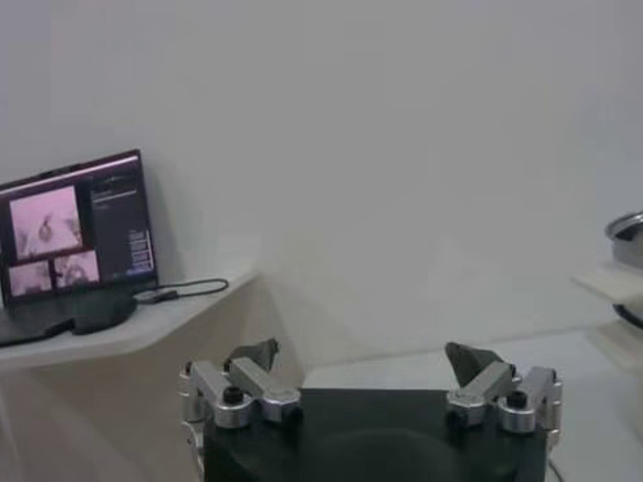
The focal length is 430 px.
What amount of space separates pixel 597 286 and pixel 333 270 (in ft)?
1.606

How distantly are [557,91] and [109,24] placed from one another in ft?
2.682

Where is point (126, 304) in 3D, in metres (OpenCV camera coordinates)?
(-0.270, 0.088, 0.612)

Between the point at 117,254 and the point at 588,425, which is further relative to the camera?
the point at 117,254

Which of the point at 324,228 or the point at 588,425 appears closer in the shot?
the point at 588,425

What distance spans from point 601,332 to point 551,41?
48.0 cm

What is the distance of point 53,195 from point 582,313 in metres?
1.010

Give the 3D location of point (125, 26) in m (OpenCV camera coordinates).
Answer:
(-0.371, -0.405, 0.835)

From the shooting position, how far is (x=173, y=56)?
81.7 centimetres

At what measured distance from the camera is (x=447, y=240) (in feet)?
2.384

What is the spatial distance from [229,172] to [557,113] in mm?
571

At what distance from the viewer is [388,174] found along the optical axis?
740mm

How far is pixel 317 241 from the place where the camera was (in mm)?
788

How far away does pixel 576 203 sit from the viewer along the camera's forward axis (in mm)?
667

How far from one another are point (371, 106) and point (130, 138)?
0.478 meters

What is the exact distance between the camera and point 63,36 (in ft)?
2.860

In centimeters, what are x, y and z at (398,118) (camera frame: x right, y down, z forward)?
(13.2, -20.7, 72.3)

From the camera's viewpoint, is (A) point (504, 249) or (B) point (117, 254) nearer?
(A) point (504, 249)

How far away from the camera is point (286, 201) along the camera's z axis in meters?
0.794

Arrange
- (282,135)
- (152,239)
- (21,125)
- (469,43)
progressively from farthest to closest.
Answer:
(21,125) > (152,239) > (282,135) > (469,43)

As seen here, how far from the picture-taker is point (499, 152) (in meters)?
0.687

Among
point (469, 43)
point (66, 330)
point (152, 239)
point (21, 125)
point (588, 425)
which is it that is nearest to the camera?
point (588, 425)

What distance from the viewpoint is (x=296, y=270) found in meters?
0.805
